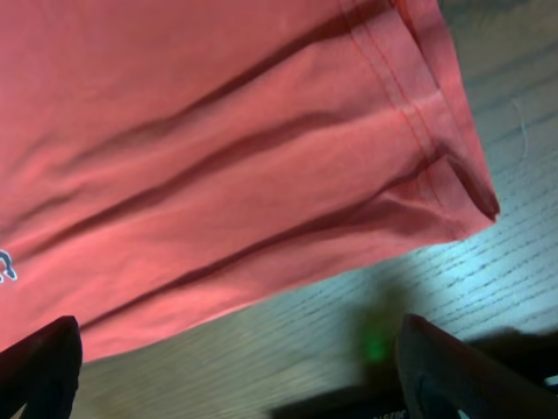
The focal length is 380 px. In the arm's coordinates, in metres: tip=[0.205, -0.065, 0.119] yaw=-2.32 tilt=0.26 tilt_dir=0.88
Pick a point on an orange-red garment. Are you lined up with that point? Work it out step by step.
Orange-red garment: at (152, 157)
Going straight down, the gripper lands at: (298, 171)
Offset right in the picture ≈ -0.090 m
Offset up in the picture ≈ 0.000 m
Picture right, in the arm's axes = (cos(yaw), sin(yaw)) = (cos(-2.32), sin(-2.32)) = (-0.681, -0.732)
Picture up, in the arm's axes = (-sin(yaw), cos(yaw)) = (0.732, -0.681)
Move = offset right × picture right + offset up × picture up = -0.090 × (-0.681, -0.732) + 0.000 × (0.732, -0.681) = (0.061, 0.066) m
Goal = tip + move = (0.205, -0.065) + (0.061, 0.066) = (0.266, 0.001) m
Length of the move = √(0.061² + 0.066²) = 0.090 m
Lined up (within 0.02 m)? 0.090 ≥ 0.02, so no
